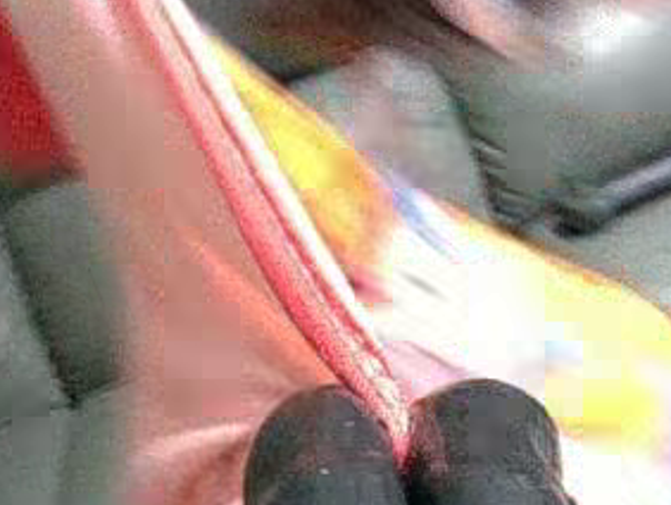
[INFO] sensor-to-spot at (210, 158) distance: 4 inches
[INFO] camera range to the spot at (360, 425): 3 inches
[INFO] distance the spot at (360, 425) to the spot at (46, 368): 39 inches
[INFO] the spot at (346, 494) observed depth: 3 inches
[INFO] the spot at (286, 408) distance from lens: 3 inches
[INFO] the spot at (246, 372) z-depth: 4 inches
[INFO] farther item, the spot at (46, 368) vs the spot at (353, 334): The spot at (46, 368)
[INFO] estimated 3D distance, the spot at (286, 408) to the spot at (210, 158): 1 inch
